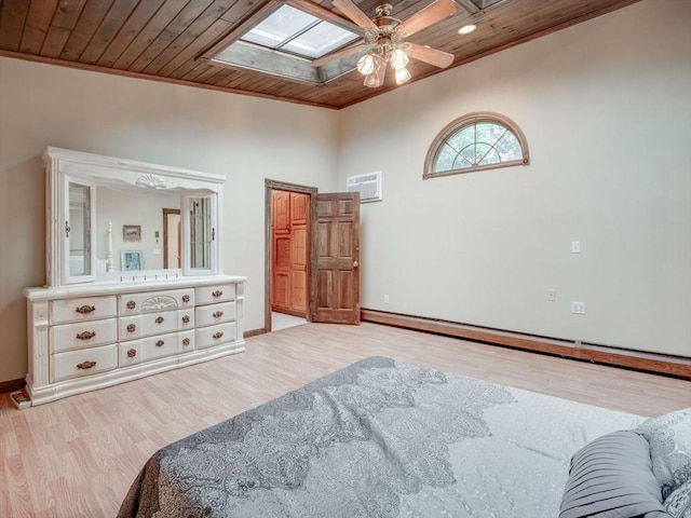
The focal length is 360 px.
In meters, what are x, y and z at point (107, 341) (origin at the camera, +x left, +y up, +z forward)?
(2.03, -0.70, 3.08)

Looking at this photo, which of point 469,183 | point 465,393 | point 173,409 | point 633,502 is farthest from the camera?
point 469,183

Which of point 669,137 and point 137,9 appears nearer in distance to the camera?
point 137,9

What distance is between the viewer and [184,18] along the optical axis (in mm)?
2916

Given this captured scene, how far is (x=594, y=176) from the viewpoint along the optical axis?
361cm

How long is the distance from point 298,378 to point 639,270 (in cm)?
334

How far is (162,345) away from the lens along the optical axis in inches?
135

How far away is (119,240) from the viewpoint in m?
3.62

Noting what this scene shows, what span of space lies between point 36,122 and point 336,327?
3.99 metres

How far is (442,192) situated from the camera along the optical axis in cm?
470

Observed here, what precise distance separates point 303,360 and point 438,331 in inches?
76.0

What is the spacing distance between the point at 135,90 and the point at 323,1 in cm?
218

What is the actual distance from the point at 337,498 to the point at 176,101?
4.36 meters

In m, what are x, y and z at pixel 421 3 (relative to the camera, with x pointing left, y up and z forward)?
(-0.64, 2.13, 3.01)

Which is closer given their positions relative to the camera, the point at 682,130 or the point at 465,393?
the point at 465,393

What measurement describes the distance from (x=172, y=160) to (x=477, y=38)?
3.56 m

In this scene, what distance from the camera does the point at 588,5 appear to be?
336cm

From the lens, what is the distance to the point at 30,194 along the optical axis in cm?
315

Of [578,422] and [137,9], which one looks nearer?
[578,422]

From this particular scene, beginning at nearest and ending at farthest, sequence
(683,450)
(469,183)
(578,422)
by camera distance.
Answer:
(683,450) → (578,422) → (469,183)

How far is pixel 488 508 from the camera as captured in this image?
896mm

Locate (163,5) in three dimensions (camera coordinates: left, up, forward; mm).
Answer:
(1374, 1912, 2723)

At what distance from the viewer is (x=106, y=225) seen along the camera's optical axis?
11.5 feet
